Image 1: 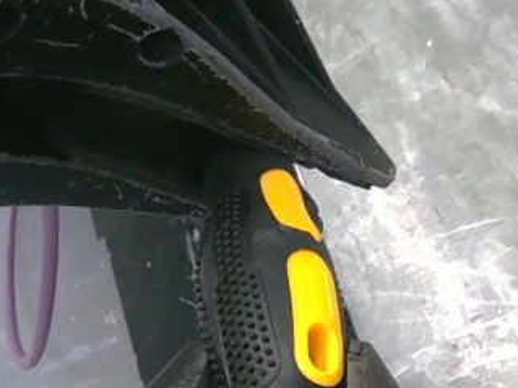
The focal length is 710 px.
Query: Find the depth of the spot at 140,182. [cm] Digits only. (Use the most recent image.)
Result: 16.3
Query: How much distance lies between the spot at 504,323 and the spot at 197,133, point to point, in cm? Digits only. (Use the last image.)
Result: 16.3
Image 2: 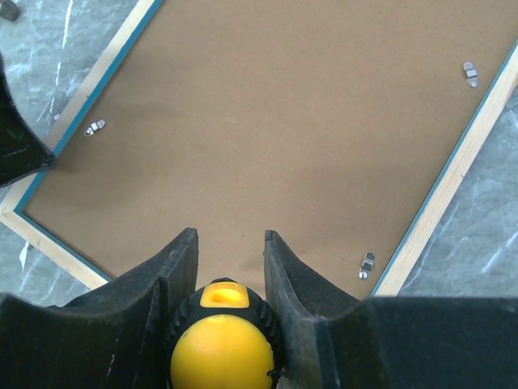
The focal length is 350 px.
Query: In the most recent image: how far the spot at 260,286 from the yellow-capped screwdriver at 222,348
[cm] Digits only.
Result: 21.9
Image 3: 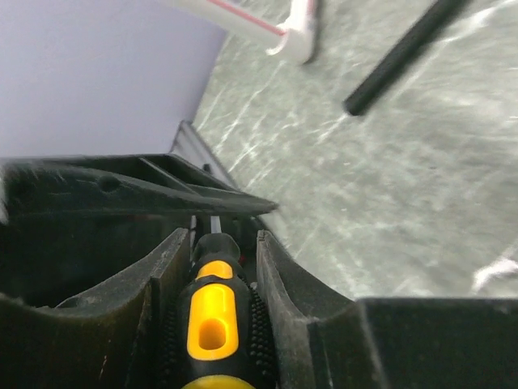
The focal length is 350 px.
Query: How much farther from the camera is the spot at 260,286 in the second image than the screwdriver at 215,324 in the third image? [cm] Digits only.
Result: 21.0
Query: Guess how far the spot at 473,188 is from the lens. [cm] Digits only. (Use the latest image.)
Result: 25.3
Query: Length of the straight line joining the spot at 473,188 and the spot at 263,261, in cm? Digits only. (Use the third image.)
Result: 20.9
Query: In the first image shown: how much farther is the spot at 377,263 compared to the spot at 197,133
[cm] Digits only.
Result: 13.4
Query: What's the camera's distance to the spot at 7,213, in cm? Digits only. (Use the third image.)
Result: 13.0
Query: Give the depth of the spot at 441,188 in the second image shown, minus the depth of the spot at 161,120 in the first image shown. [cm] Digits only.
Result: 11.7
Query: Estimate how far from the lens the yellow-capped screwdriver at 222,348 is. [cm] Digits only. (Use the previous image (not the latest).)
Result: 7.8
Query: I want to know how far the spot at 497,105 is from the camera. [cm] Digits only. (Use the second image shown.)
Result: 29.7
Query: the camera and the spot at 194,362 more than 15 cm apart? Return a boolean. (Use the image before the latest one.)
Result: false
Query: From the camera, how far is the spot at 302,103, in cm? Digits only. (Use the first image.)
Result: 16.9
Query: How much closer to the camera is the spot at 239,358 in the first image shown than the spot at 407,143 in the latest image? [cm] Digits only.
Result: 16.8
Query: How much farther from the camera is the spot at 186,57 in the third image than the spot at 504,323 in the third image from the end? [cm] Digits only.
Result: 32.2
